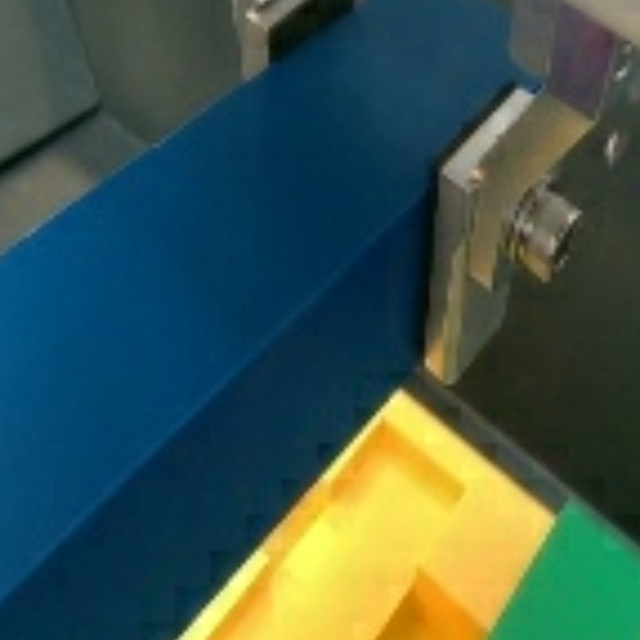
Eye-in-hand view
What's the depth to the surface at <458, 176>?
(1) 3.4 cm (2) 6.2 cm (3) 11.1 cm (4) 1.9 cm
3

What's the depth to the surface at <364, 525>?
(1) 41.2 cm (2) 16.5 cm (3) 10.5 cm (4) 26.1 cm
4

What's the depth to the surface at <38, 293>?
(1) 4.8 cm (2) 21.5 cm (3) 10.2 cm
3

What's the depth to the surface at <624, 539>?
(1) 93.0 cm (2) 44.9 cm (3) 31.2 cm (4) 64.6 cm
3

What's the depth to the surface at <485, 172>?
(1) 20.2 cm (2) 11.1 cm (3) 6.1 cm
2

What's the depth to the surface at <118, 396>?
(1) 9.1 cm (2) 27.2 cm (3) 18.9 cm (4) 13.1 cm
1

